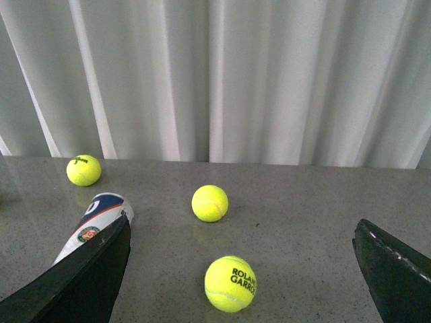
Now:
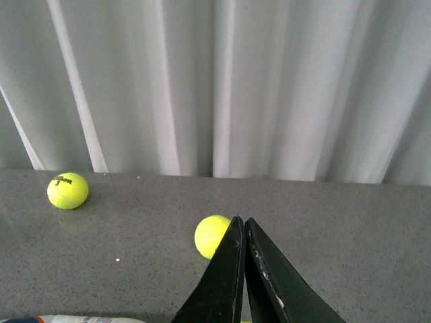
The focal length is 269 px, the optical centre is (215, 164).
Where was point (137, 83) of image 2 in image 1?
[143, 79]
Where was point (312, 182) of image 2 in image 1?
[296, 166]
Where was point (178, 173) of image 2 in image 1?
[179, 159]
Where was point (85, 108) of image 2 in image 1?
[99, 100]
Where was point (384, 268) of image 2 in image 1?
[352, 228]
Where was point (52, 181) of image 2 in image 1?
[71, 161]
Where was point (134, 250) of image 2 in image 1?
[141, 216]
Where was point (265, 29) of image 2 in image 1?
[251, 32]
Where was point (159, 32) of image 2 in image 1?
[163, 35]
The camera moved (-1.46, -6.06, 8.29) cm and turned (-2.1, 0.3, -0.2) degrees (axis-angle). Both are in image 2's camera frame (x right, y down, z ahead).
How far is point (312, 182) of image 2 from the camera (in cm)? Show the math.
Same point in image 1: (296, 166)
Lens distortion: small
With the camera's turn undone = (296, 166) rotated by (2.1, -0.3, 0.2) degrees = (295, 156)
Shift in y = 156 - 182 = -26 px
Pixels from centre = 156 - 164 = -8 px
Depth = (focal length * move down - pixels from centre * move ahead) / shift = (269 * (-6.06) - (-8) * 8.29) / (-26) = (-1630.14 - (-66.32)) / (-26) = -1563.82 / (-26) = 60.1 cm
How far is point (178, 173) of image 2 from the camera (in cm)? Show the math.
Same point in image 1: (179, 159)
Lens distortion: small
With the camera's turn undone = (179, 159) rotated by (2.1, -0.3, 0.2) degrees = (178, 149)
Shift in y = 149 - 173 = -24 px
Pixels from centre = 149 - 164 = -15 px
Depth = (focal length * move down - pixels from centre * move ahead) / shift = (269 * (-6.06) - (-15) * 8.29) / (-24) = (-1630.14 - (-124.35)) / (-24) = -1505.79 / (-24) = 62.7 cm
